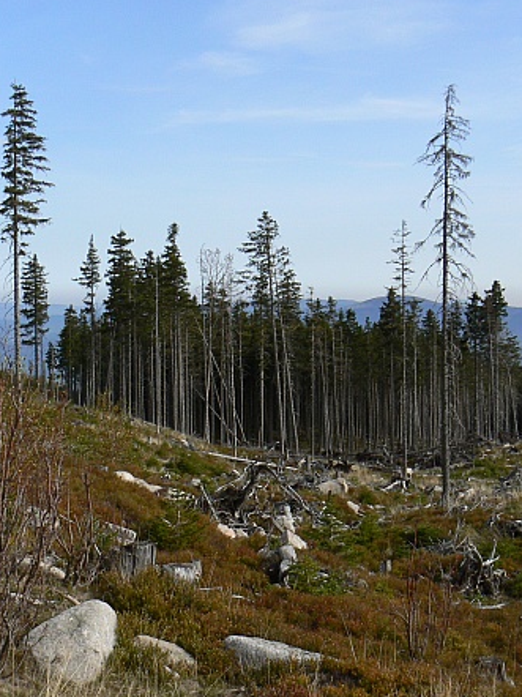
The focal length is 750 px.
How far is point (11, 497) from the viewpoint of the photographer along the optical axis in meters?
6.57

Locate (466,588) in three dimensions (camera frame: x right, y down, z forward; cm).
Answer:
(353, 413, 1295)

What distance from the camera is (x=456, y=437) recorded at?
60.6 meters

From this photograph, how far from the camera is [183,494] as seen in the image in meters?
16.6

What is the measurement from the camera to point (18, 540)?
6.05 meters

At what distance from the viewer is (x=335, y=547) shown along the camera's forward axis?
1509cm

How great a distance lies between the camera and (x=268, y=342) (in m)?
56.1

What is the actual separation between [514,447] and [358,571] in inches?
1338

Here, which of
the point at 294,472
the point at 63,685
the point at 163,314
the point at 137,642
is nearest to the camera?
the point at 63,685

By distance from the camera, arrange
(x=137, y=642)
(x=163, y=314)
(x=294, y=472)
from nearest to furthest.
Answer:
(x=137, y=642), (x=294, y=472), (x=163, y=314)

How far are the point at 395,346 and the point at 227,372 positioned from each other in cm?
1255

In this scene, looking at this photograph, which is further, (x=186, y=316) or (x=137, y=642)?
(x=186, y=316)

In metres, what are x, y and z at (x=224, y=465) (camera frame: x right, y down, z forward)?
(-1.27, 4.14, 26.55)

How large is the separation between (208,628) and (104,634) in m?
1.44

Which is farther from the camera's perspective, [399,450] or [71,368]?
[71,368]

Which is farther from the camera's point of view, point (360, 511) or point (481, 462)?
point (481, 462)

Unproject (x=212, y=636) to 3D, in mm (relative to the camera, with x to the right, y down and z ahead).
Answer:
(-510, 3011, 7952)

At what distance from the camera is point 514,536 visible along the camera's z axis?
54.2 feet

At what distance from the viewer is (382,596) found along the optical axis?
1149cm

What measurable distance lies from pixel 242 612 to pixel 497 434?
151ft

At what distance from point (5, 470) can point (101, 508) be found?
762 cm

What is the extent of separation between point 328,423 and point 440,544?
34337 mm

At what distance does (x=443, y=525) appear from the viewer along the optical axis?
1763 centimetres
